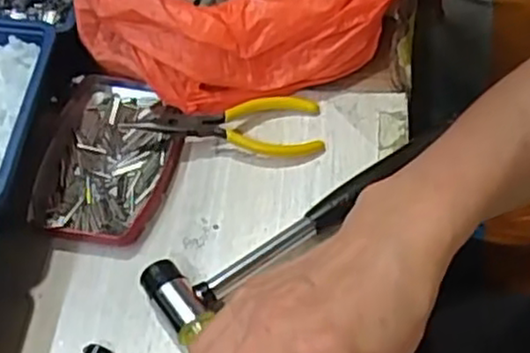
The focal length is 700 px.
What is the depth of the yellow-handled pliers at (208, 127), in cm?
46.2
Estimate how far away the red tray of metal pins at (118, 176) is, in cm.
45.5
